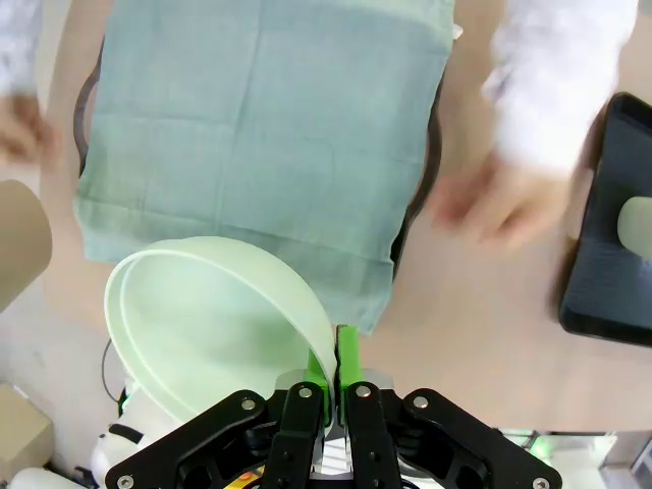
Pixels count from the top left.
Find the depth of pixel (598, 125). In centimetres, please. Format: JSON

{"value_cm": 32.7}

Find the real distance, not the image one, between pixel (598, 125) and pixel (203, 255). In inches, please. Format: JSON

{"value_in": 17.0}

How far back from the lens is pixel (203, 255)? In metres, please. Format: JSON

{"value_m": 0.115}

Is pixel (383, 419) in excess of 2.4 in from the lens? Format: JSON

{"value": true}

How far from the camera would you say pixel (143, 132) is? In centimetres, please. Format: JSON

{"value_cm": 37.8}

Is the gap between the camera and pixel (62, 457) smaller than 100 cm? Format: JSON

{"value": false}

